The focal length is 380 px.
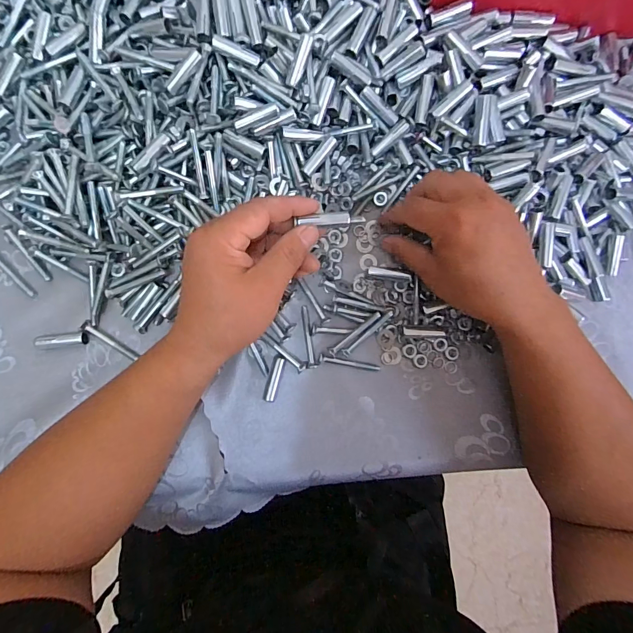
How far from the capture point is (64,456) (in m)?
0.258

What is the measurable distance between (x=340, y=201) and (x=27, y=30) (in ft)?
1.018

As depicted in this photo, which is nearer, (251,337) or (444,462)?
(251,337)

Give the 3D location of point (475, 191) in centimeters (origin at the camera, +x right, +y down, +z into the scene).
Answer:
(12.0, -9.4, 28.8)

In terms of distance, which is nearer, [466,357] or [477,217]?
[477,217]

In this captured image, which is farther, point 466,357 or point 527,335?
point 466,357

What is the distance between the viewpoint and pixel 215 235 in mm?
244

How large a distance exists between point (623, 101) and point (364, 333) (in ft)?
1.078

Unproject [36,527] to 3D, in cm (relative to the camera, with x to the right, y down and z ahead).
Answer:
(-17.9, 13.5, 24.5)

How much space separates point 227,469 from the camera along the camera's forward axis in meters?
0.328

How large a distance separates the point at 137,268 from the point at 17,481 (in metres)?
0.175

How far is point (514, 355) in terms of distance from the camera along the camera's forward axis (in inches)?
11.73

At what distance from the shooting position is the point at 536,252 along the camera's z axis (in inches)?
13.44

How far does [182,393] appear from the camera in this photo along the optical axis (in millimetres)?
269

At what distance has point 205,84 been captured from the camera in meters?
0.329

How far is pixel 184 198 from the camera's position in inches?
13.11

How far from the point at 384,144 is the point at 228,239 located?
18.4cm

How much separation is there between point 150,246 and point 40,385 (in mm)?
151

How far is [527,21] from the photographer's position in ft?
1.146

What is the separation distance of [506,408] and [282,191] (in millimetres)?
284

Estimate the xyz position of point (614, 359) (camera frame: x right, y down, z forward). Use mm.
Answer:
(282, 41, 362)
